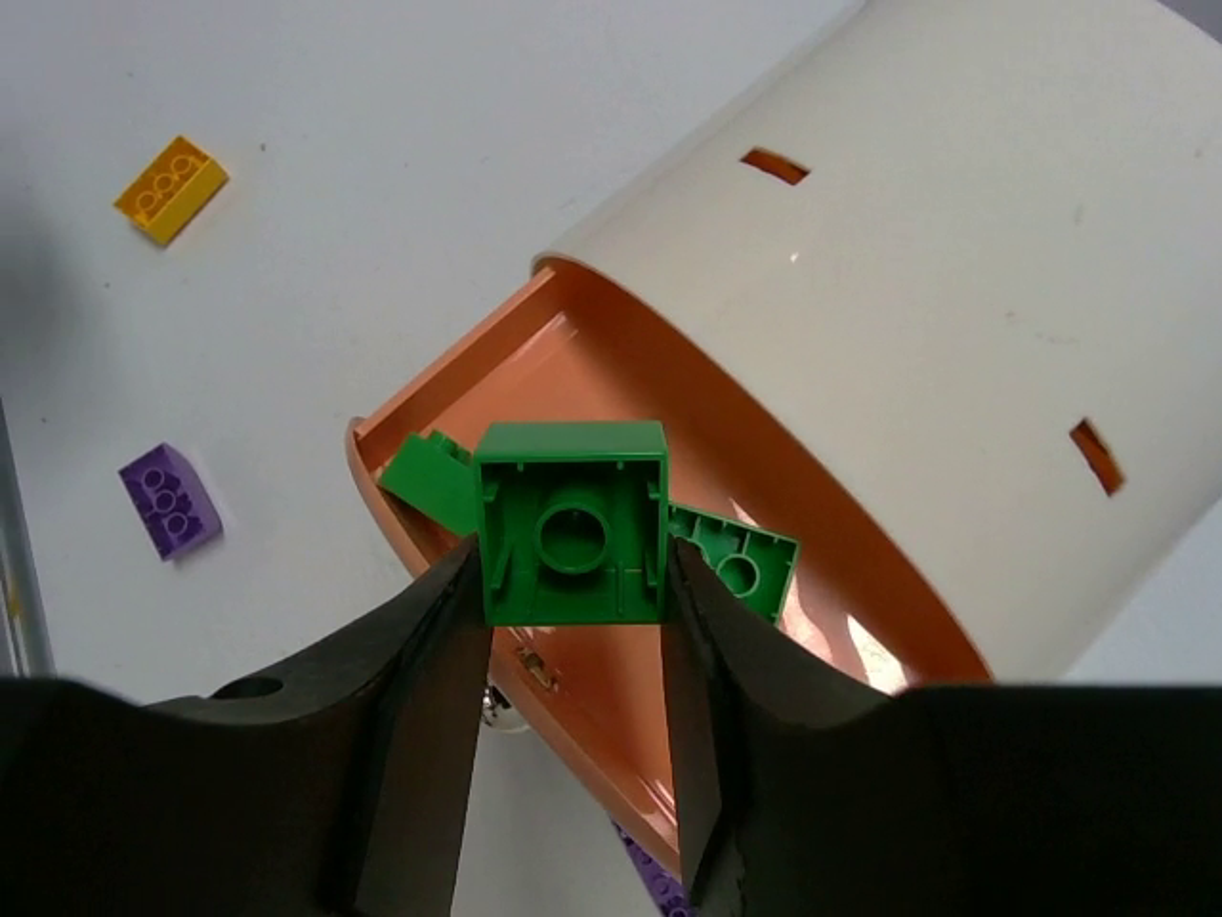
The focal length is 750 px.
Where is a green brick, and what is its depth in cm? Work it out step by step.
Pixel: (430, 476)
Edge pixels: (422, 511), (463, 449)
Apparent span = √((463 - 422)² + (511 - 449)²) = 74 px
Actual span ≈ 2.4 cm
Distance from the camera = focal length × actual span / apparent span = 750 × 2.4 / 74 = 24.3 cm
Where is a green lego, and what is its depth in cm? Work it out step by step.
Pixel: (575, 507)
Edge pixels: (570, 423), (575, 623)
Apparent span = √((575 - 570)² + (623 - 423)²) = 200 px
Actual span ≈ 3.6 cm
Distance from the camera = focal length × actual span / apparent span = 750 × 3.6 / 200 = 13.5 cm
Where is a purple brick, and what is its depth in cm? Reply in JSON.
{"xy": [163, 486], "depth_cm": 43.4}
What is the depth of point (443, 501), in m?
0.229
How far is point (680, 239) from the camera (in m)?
0.206
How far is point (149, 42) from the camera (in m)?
0.526
